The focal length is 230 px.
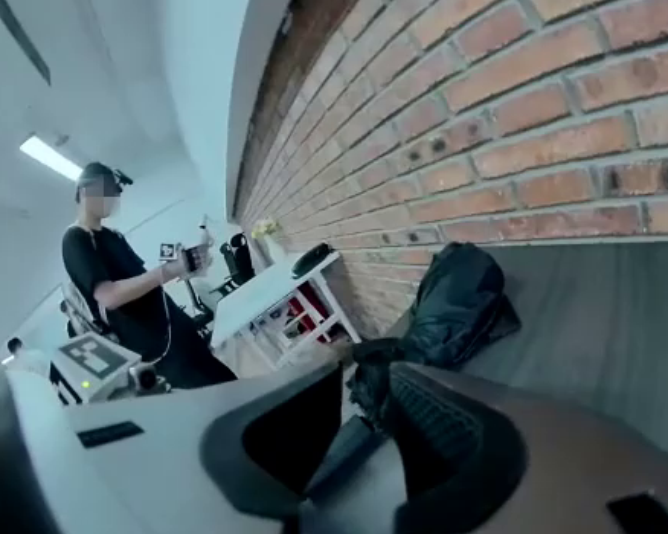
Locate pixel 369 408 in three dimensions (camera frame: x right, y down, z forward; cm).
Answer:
(3.0, 12.9, 19.2)

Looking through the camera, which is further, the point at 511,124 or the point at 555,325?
the point at 511,124

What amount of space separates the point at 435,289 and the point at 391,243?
421 millimetres

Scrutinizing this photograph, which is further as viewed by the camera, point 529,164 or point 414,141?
point 414,141

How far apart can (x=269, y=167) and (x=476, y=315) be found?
3.789 ft

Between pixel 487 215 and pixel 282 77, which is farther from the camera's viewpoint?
pixel 282 77

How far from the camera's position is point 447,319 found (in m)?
0.219

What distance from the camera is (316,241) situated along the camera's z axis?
1135mm

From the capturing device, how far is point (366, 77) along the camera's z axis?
37.8 centimetres

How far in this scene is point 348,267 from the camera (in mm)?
998

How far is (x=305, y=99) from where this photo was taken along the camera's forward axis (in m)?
0.572

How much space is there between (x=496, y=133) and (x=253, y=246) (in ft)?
9.990

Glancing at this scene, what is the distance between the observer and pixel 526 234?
1.014 ft

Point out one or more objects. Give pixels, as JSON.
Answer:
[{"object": "person", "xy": [116, 286]}]

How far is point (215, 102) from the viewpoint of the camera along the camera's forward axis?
2.606 ft

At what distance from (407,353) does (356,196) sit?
532 mm

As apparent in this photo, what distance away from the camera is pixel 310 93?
541mm

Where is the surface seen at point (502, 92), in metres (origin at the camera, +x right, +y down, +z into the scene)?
(0.230, -0.243, 0.216)
